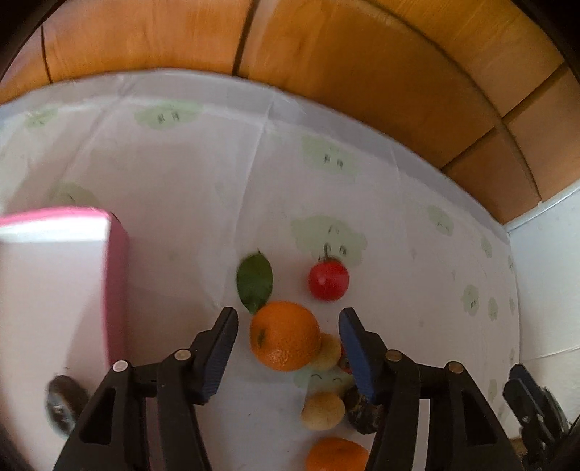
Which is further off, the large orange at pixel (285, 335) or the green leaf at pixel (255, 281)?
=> The green leaf
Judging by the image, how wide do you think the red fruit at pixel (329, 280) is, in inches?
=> 1.1 in
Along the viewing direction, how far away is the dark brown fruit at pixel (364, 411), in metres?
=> 0.108 m
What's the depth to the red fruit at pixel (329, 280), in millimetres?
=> 131 mm
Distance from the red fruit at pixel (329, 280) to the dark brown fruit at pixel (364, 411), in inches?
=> 3.5 in
